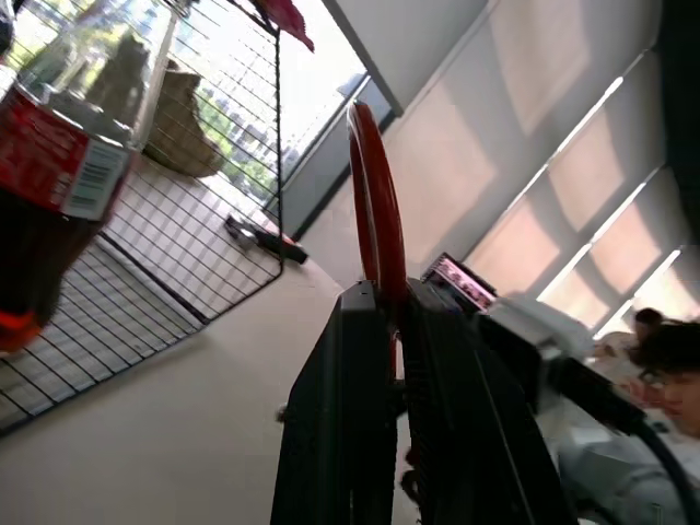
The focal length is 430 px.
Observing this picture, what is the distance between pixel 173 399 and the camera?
0.803ft

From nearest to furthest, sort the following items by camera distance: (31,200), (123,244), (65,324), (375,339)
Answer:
(375,339), (31,200), (65,324), (123,244)

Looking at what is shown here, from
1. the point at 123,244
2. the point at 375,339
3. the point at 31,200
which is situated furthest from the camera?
the point at 123,244

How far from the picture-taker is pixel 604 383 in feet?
0.57

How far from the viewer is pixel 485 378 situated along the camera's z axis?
0.07 m

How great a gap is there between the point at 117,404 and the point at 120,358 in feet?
0.12

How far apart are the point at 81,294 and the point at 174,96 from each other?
373 mm

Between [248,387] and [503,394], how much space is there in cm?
26.8

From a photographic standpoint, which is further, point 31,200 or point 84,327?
point 84,327

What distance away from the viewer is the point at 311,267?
74.8 centimetres

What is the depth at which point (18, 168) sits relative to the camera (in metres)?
0.16

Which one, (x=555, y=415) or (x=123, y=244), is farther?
(x=123, y=244)

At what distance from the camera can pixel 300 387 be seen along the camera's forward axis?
7.0 centimetres

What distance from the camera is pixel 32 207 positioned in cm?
16.4

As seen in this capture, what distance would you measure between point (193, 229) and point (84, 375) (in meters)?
0.33

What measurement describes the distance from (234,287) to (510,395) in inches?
15.96

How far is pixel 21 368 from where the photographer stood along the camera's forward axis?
0.19 m

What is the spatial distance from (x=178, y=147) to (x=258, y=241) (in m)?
0.17

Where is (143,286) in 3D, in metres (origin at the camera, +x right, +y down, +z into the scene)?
(-0.157, 0.017, 0.332)

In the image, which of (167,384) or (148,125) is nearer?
(148,125)

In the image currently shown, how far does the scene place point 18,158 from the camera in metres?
0.16

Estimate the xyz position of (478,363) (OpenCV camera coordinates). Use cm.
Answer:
(2.0, 1.6, 6.9)

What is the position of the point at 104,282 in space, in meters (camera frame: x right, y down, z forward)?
(-0.168, 0.013, 0.297)
